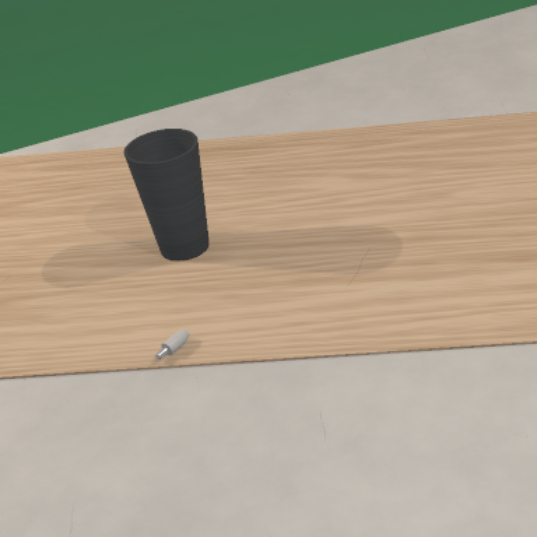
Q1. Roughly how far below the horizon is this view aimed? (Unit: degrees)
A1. 33 deg

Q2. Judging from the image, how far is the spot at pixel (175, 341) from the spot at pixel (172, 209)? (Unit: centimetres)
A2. 14.0 centimeters

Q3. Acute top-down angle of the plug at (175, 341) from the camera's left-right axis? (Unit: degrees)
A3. 52 deg

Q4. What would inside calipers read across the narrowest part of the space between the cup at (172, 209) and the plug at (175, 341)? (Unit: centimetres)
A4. 11.8 centimeters

